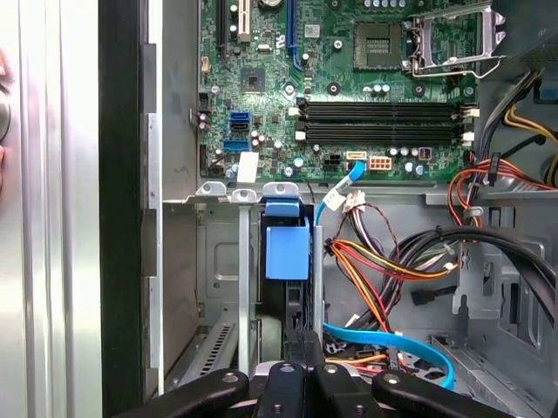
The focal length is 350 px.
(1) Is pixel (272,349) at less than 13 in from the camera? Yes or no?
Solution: Yes
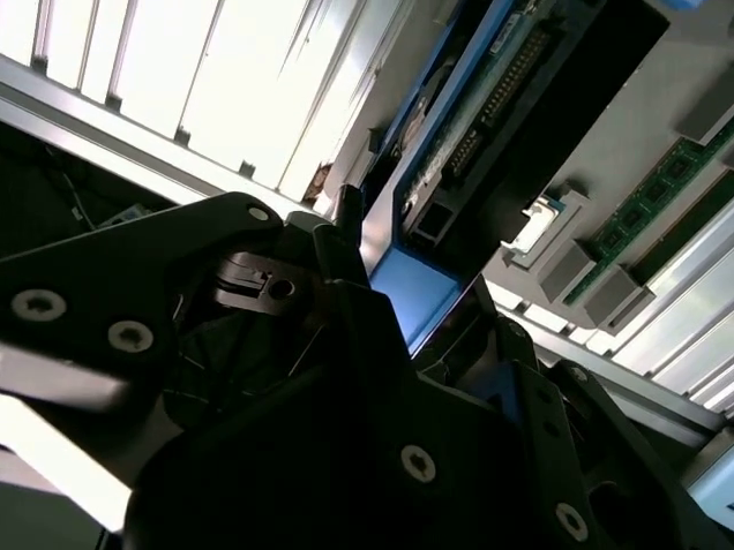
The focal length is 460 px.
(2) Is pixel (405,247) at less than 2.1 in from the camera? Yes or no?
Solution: No
